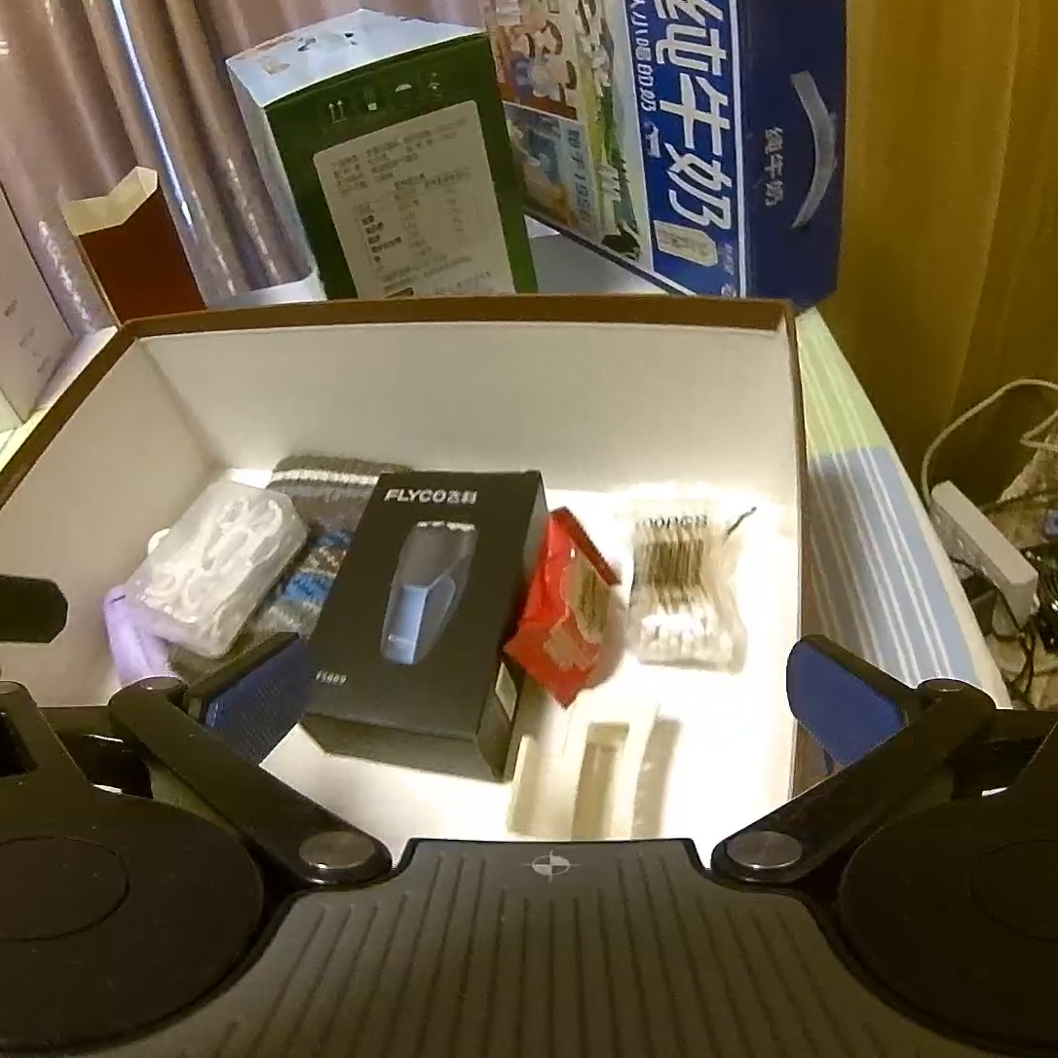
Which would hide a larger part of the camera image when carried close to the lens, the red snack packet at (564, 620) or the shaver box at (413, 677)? the shaver box
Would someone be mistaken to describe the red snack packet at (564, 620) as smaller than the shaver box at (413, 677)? no
